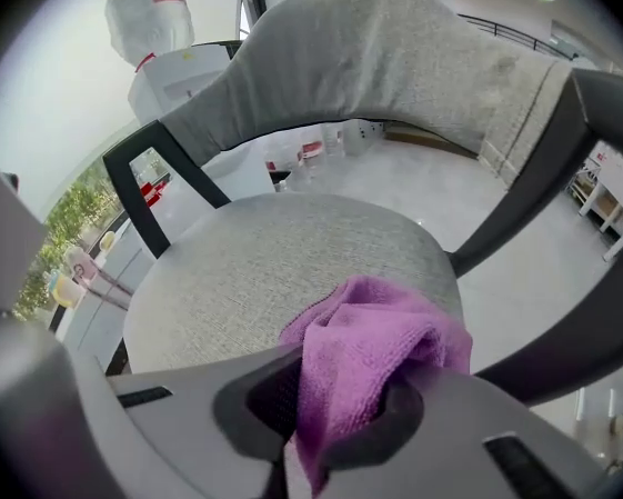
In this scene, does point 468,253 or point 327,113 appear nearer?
point 468,253

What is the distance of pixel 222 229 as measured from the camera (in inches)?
9.91

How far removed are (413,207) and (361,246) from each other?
88.2 centimetres

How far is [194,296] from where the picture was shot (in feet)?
0.565

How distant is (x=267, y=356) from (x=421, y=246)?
7.29 inches

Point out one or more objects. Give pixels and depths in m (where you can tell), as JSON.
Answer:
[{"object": "round seat", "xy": [273, 267], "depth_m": 0.181}, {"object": "purple cloth", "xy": [363, 350]}]

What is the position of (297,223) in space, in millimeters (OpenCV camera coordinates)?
(-20, -34, 225)

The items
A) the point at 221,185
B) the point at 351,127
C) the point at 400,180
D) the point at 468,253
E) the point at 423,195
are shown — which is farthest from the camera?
the point at 351,127

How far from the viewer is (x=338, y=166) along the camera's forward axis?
4.276 feet

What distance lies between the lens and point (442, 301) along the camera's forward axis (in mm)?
124

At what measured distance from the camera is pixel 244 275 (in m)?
0.181

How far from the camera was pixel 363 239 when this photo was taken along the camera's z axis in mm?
187

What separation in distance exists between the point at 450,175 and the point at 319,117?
53.85 inches

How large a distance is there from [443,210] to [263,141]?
110.7 cm

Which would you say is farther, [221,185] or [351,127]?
[351,127]

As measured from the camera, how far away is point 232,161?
559 mm

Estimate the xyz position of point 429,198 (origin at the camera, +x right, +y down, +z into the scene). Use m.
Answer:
(0.721, -0.329, 0.884)

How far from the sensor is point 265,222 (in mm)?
240
